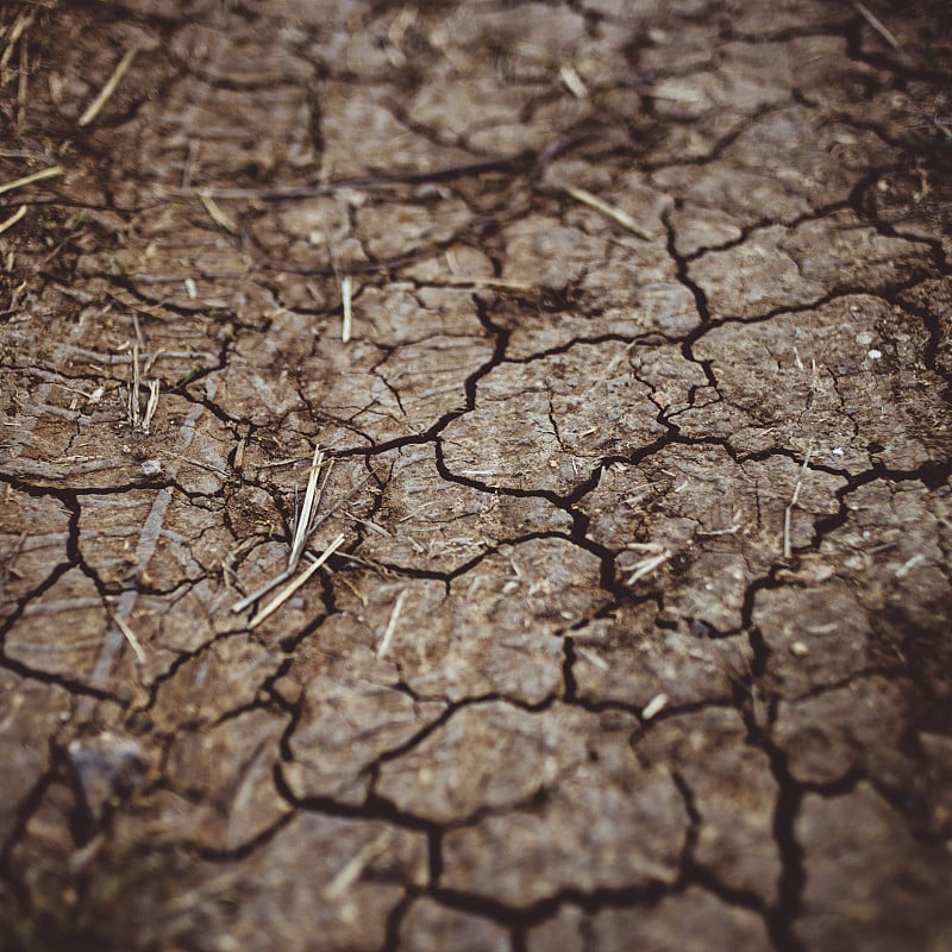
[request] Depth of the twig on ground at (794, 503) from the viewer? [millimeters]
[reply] 403
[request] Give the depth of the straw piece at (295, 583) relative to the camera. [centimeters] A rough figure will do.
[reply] 39
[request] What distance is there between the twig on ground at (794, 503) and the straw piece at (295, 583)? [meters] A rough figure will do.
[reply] 0.22
